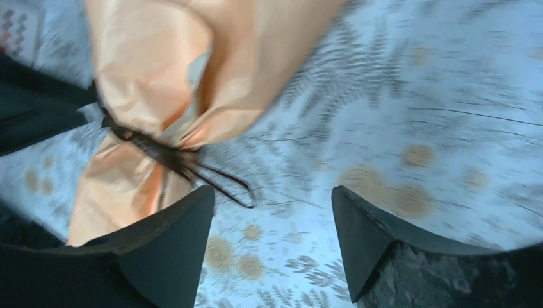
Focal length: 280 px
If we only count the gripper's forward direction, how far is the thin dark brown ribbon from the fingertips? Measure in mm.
91 millimeters
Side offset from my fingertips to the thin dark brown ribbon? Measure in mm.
left: 100 millimeters
